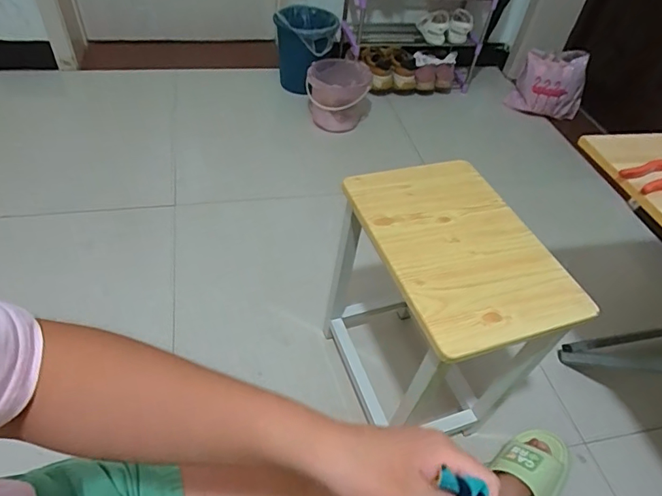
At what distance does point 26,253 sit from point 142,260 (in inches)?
11.95

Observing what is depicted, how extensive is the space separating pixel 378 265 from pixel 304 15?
3.222 ft

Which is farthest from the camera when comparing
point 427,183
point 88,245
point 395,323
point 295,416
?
point 88,245

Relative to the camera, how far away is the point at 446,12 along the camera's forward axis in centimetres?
166.2

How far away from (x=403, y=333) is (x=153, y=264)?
0.71 metres

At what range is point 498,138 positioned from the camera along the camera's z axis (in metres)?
1.88

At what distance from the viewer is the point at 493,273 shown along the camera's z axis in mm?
621

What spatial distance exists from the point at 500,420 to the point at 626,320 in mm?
589

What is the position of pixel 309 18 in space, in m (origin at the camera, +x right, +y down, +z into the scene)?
(-0.077, -0.810, 1.609)

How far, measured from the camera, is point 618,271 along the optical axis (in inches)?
51.60

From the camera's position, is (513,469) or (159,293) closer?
(513,469)

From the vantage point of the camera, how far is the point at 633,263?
4.258 ft

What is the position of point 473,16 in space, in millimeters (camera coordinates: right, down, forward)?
(520, -848, 1685)

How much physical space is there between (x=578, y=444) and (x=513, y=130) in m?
1.30

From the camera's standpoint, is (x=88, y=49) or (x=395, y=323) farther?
(x=88, y=49)

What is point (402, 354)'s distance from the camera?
1106mm

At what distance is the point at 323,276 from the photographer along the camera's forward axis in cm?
122.3

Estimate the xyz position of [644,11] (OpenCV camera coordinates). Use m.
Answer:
(1.185, -0.896, 1.757)

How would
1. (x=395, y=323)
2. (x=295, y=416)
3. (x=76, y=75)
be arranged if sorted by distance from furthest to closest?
(x=76, y=75), (x=395, y=323), (x=295, y=416)

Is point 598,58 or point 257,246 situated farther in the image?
point 598,58

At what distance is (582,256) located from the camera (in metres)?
1.40

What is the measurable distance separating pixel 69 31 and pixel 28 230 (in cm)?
134.9

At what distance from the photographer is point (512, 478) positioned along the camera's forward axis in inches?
30.87
